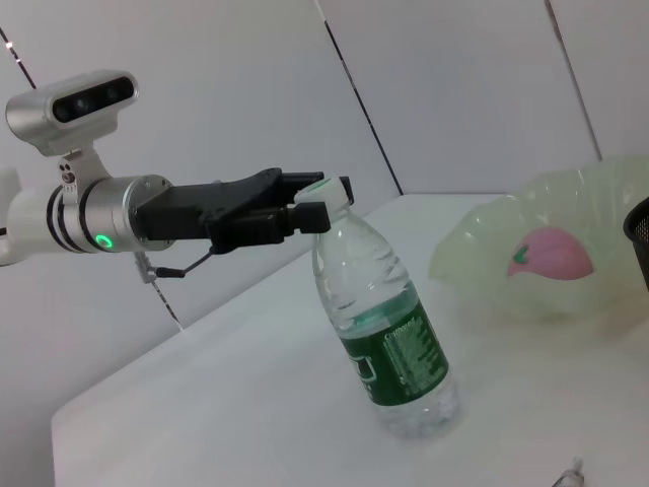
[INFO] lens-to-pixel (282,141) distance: 906 mm.
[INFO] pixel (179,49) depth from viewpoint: 833 mm.
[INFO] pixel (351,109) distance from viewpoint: 938 mm.
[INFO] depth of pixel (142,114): 827 mm.
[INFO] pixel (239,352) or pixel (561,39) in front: Pixel (561,39).
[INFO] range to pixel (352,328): 396 mm.
